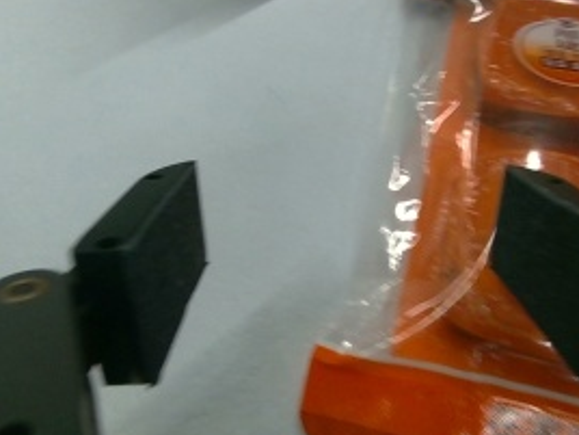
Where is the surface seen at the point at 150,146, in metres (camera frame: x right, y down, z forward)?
(-0.051, -0.026, 0.175)

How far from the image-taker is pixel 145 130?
0.588 feet

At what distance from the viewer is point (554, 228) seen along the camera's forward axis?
82mm

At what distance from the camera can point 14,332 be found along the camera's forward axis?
6.4 cm

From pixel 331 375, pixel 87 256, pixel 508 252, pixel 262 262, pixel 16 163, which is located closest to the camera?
pixel 87 256

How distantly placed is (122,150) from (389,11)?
129 millimetres

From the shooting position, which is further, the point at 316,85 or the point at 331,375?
the point at 316,85

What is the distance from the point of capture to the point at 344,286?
14.4cm

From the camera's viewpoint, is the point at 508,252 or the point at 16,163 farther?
the point at 16,163

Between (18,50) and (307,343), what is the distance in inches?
6.95

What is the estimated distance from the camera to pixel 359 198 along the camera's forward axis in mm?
159

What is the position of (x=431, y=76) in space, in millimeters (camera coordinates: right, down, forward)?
(57, -57, 184)

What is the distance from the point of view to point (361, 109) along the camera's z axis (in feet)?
0.585

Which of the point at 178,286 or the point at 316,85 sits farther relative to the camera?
the point at 316,85

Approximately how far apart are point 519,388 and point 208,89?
0.487ft

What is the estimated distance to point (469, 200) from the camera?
0.434ft

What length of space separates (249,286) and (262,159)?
0.158ft

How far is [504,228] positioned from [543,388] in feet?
0.149

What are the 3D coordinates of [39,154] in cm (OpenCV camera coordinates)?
(-9.1, -2.3, 17.6)

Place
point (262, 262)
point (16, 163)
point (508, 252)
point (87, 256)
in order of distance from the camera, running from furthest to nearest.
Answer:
point (16, 163) > point (262, 262) > point (508, 252) > point (87, 256)

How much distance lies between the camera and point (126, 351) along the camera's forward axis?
77 millimetres

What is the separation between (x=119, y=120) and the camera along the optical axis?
0.598 ft

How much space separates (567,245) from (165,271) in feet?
0.232
